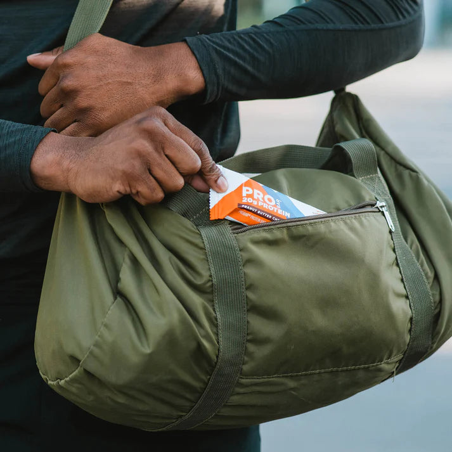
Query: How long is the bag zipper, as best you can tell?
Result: ~14.7 centimetres
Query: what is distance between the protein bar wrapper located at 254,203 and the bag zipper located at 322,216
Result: ~6.6 centimetres
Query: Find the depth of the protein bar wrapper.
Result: ~101.4 centimetres
